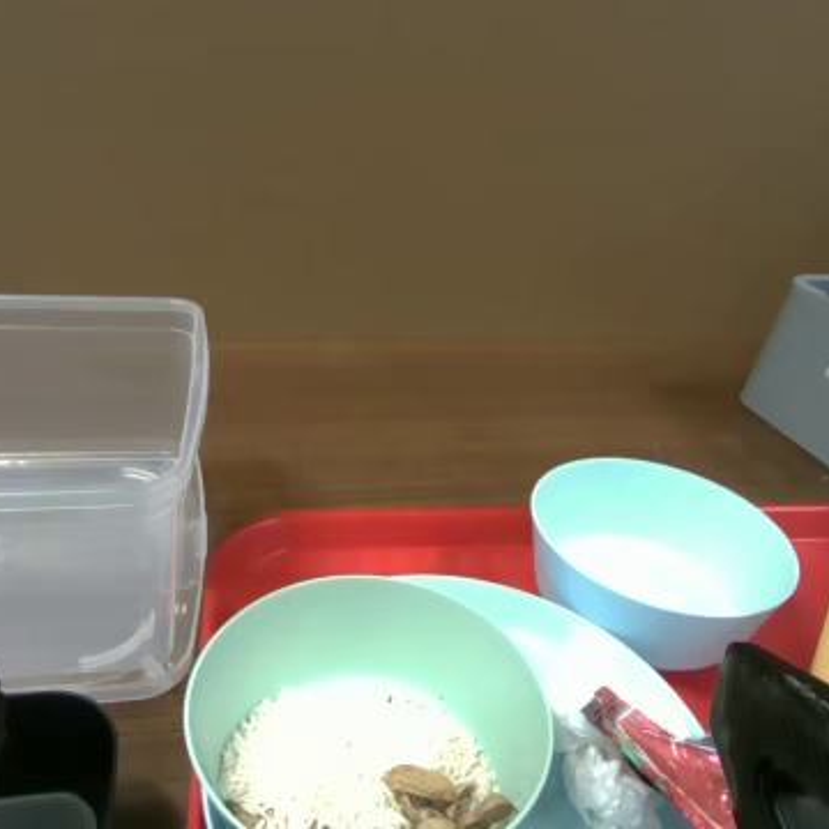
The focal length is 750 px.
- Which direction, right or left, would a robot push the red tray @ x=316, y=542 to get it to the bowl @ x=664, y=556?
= right
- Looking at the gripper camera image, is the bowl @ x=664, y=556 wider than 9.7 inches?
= no
